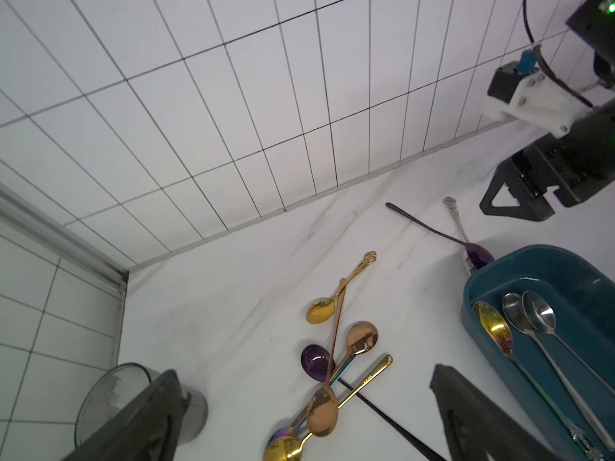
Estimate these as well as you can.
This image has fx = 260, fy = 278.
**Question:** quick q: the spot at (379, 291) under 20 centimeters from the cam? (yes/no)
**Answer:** No.

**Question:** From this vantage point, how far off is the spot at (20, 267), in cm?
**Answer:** 39.5

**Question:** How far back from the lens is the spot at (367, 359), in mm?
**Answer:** 362

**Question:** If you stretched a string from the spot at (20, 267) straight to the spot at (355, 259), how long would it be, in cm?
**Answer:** 53.7

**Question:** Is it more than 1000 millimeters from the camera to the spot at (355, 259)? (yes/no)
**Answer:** No.

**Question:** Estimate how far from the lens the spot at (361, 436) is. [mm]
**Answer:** 317

